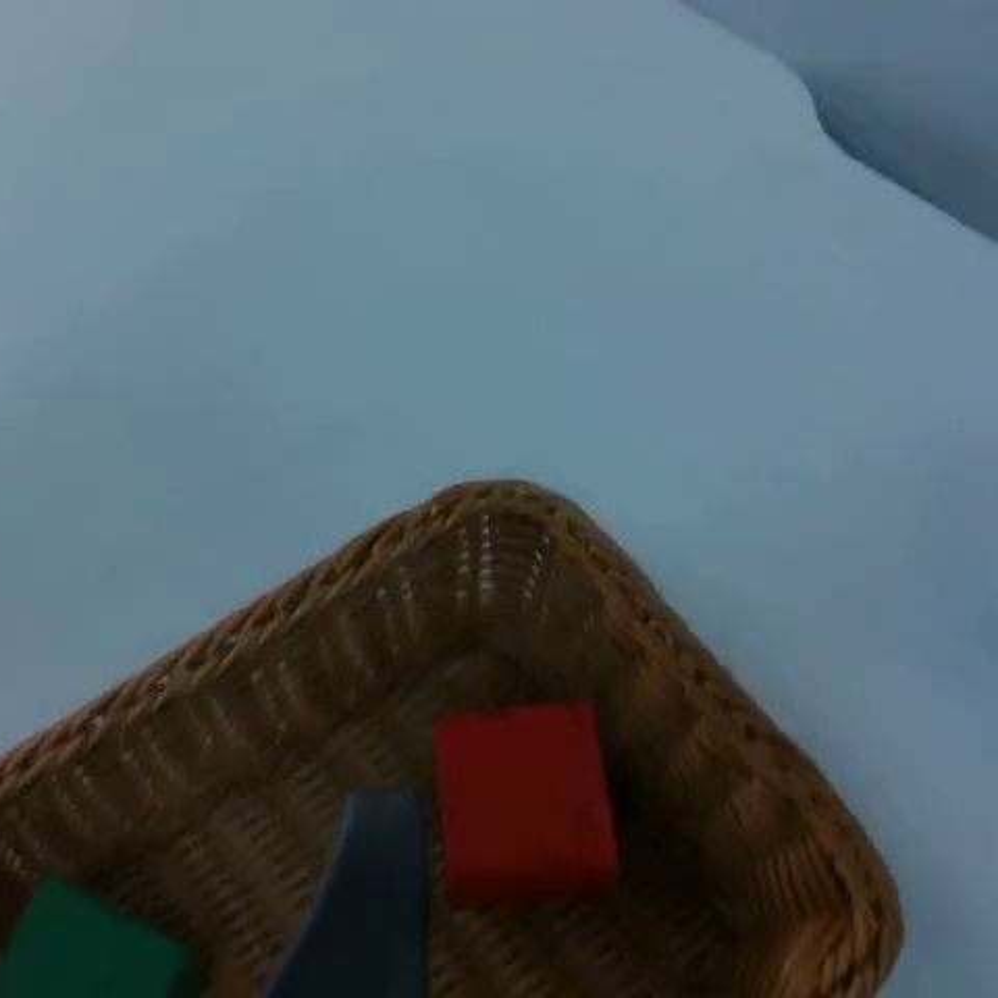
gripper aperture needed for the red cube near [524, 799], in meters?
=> 0.05 m.
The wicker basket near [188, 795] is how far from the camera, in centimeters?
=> 43 cm.
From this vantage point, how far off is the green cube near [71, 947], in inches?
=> 14 in.
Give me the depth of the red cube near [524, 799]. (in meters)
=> 0.38 m.
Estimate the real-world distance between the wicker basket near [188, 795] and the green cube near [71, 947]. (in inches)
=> 3 in.
